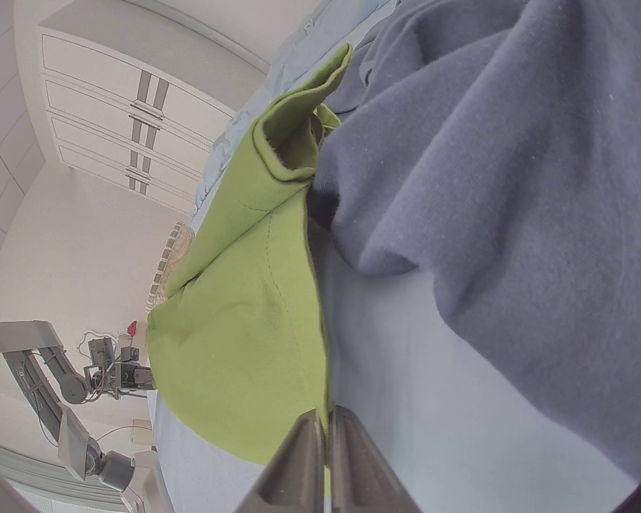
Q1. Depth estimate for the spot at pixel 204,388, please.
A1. Around 15.6 centimetres.

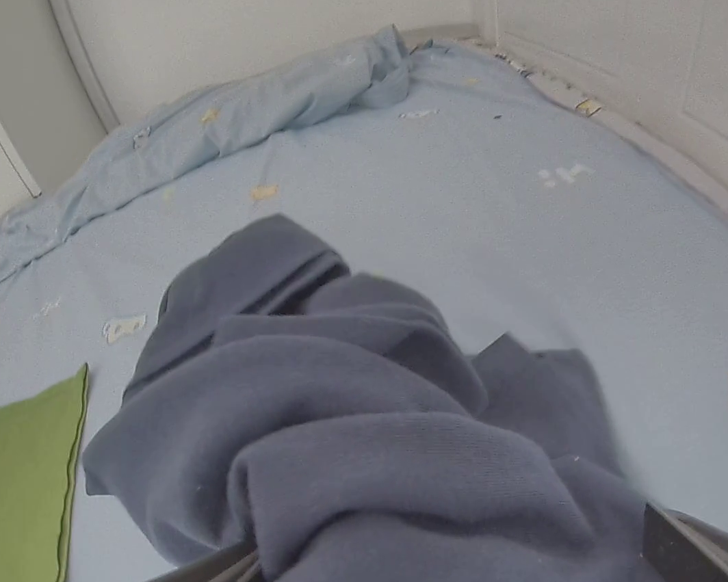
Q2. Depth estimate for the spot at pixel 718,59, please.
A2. Around 18.3 centimetres.

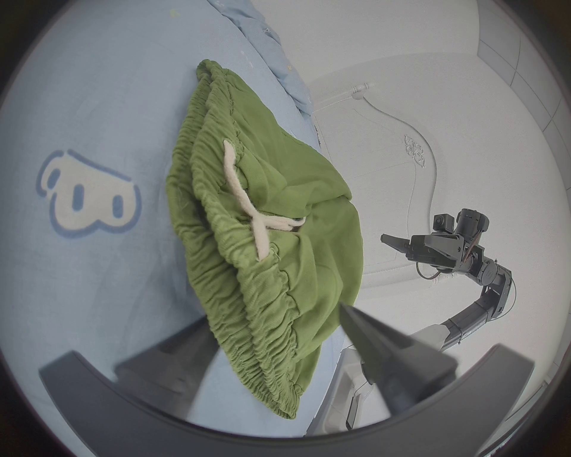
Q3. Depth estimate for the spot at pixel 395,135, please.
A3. Around 72.6 centimetres.

